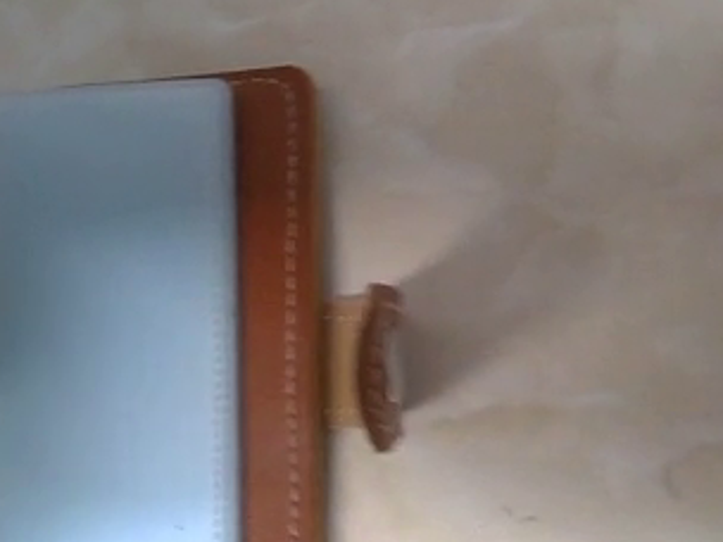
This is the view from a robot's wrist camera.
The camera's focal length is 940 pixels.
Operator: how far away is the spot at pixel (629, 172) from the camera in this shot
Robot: 146 millimeters
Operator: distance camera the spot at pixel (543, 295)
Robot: 150 millimeters
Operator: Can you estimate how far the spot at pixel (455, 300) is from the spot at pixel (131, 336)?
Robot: 56 millimeters
